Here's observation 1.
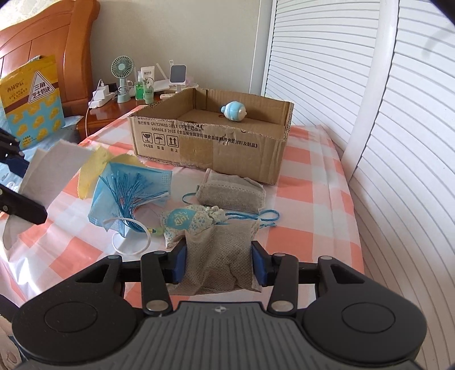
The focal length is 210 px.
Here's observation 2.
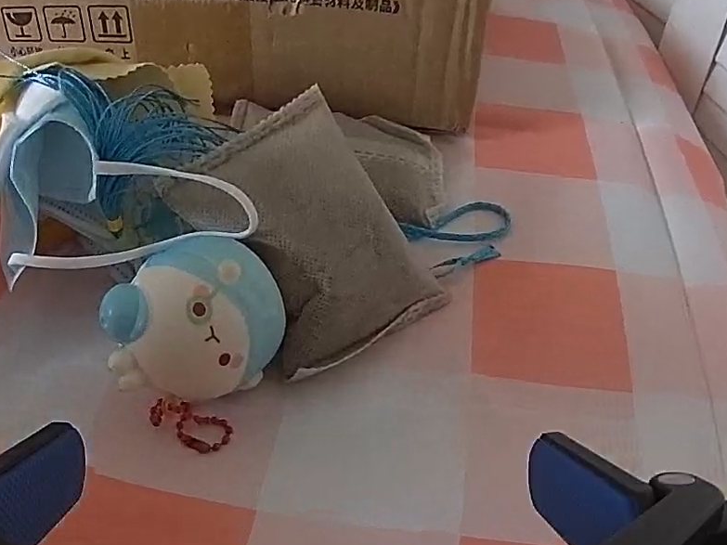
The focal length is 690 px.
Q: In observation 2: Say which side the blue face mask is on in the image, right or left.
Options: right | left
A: left
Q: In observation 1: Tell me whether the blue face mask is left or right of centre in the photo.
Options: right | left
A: left
